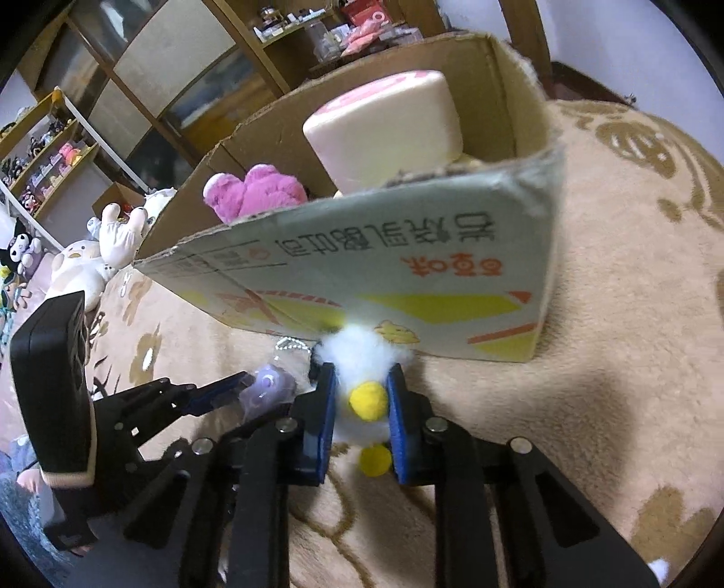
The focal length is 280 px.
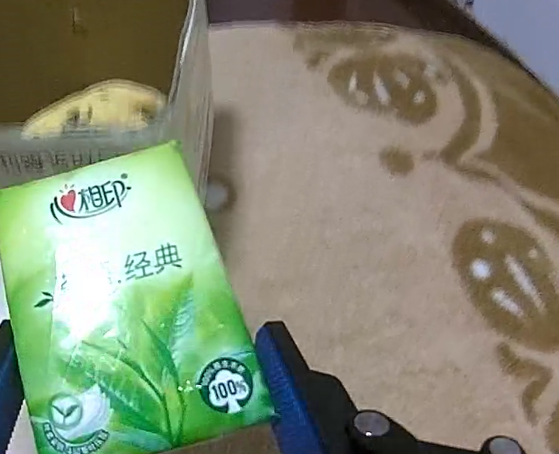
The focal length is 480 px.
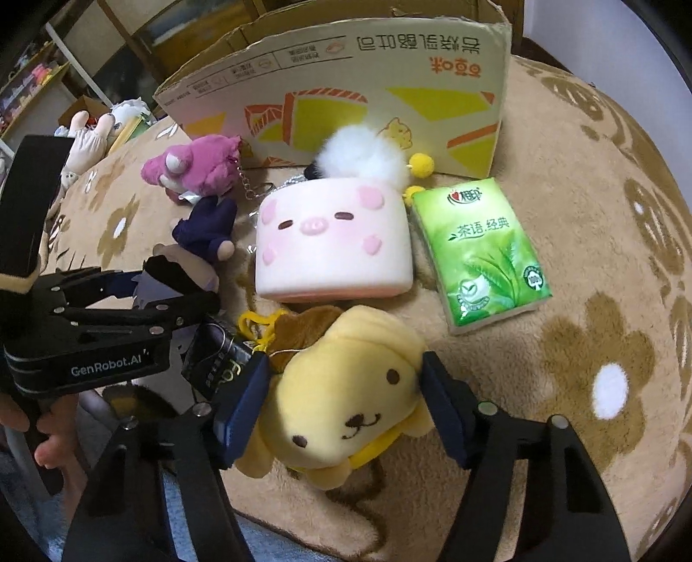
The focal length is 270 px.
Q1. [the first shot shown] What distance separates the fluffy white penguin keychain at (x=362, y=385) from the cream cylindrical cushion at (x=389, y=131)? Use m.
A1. approximately 0.116 m

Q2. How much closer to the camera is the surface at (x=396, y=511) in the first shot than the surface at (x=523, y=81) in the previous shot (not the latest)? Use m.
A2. 0.340 m

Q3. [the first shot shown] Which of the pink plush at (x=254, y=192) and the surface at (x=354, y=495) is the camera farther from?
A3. the pink plush at (x=254, y=192)

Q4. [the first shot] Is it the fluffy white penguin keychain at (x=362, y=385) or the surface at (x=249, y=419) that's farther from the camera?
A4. the surface at (x=249, y=419)

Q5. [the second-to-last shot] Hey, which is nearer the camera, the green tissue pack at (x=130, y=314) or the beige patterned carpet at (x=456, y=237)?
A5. the green tissue pack

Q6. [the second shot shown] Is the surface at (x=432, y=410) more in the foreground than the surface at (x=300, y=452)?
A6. no

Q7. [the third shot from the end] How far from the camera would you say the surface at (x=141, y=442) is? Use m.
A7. approximately 0.115 m

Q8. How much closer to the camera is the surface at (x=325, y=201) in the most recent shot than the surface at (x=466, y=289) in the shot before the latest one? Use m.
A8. 0.137 m

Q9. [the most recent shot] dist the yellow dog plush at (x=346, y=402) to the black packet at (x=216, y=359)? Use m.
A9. approximately 0.091 m

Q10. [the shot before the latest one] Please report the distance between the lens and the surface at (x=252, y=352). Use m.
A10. approximately 0.101 m

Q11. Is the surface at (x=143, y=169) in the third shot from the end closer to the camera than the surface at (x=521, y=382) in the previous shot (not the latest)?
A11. no

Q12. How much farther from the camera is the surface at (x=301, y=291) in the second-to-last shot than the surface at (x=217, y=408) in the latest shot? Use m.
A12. 0.165 m

